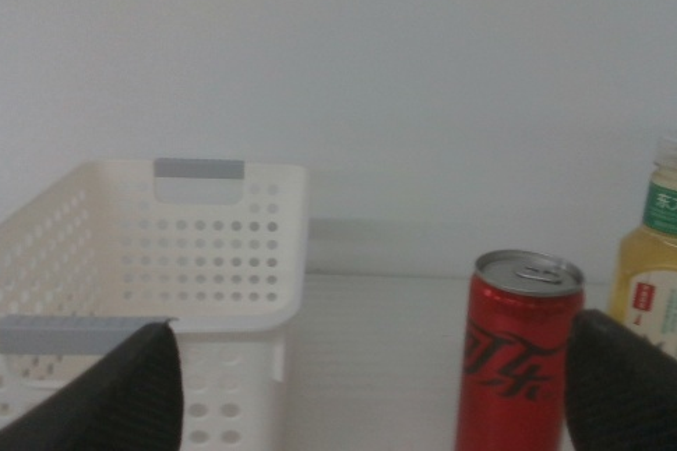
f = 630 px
Query: How much reach is still needed along the approach axis to get level with the can in inches?
Result: Roughly 6.2 inches.
Query: How far off are the gripper fingertips from the tea bottle in inches?
Result: Roughly 12.2 inches.
Query: Tell me the sideways distance I'd have to cover to line up with the can. I need it in inches.
Result: Right: 3.0 inches.
